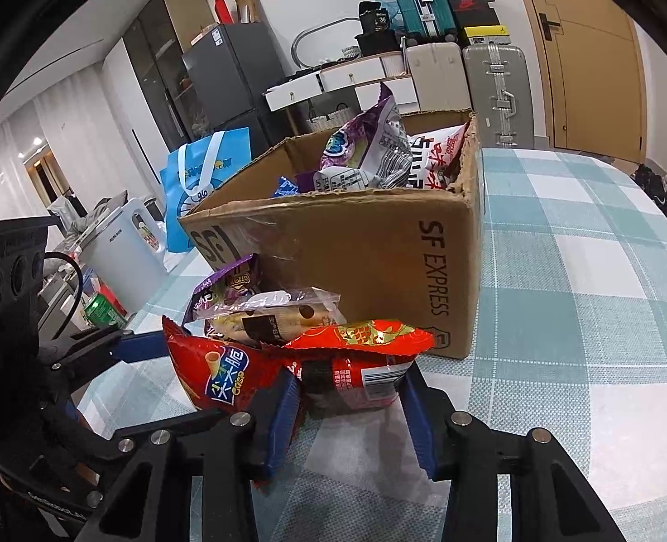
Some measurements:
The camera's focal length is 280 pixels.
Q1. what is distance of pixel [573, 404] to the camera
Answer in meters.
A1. 0.098 meters.

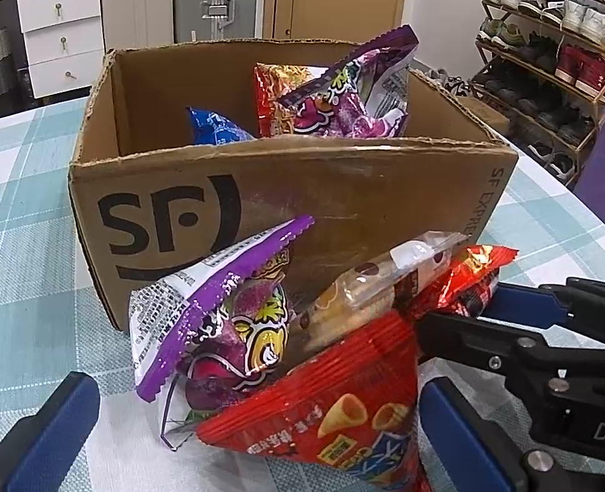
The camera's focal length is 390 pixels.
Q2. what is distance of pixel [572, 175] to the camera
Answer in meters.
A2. 1.691 meters.

